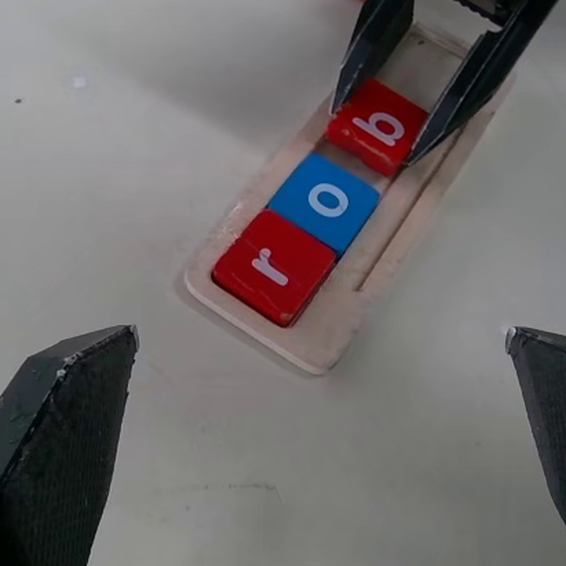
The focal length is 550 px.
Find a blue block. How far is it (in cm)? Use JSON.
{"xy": [324, 200], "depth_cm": 19.3}
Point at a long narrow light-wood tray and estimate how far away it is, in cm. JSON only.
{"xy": [422, 66], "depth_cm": 23.2}
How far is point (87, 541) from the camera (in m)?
0.078
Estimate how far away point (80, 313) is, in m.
0.177
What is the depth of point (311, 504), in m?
0.163
